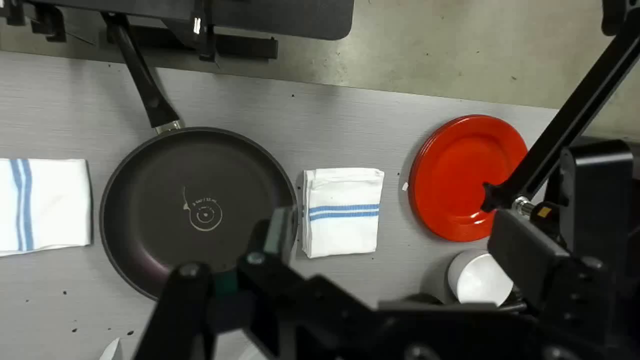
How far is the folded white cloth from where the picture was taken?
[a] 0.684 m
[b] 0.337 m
a
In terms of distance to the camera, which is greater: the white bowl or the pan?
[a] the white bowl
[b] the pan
a
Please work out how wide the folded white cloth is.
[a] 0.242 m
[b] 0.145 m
b
